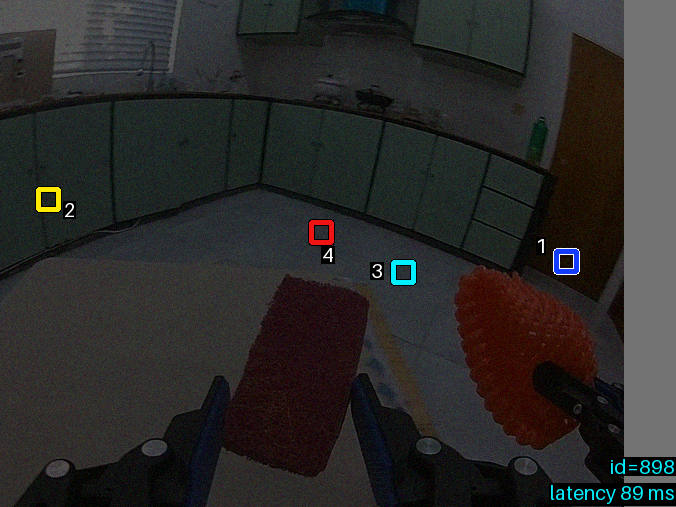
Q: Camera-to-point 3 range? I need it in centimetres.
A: 176 centimetres
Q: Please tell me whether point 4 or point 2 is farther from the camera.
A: point 4
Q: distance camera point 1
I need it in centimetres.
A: 215 centimetres
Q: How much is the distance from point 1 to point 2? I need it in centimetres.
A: 341 centimetres
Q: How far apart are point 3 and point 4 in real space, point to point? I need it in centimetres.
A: 59 centimetres
